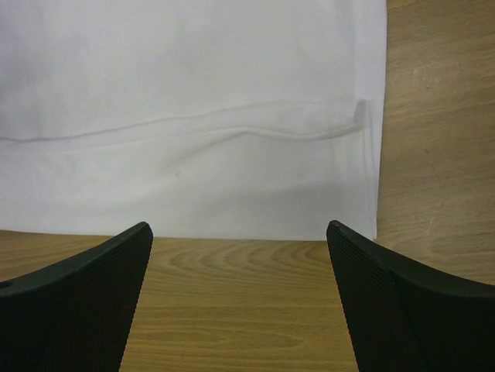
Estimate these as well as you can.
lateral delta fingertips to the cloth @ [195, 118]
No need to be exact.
Left: 3 cm
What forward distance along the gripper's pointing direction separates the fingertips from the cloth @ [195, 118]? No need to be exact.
11 cm
